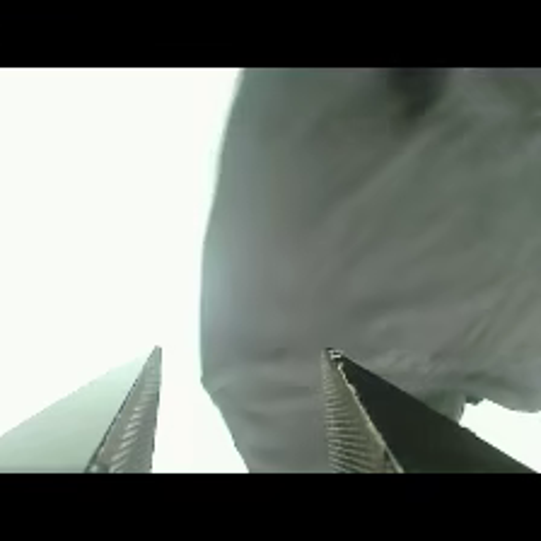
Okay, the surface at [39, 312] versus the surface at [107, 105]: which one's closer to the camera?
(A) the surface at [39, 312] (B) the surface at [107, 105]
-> B
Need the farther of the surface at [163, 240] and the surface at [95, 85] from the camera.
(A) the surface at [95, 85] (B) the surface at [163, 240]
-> B
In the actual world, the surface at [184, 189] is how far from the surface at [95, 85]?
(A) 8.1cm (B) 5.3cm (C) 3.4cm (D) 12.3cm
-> B
